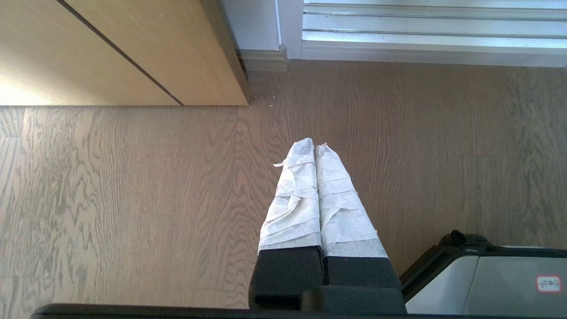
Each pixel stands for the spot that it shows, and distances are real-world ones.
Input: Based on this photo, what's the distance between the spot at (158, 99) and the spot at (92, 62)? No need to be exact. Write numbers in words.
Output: seventeen centimetres
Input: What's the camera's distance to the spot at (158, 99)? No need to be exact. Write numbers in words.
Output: sixty-four centimetres
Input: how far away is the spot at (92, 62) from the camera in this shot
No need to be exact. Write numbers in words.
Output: forty-eight centimetres
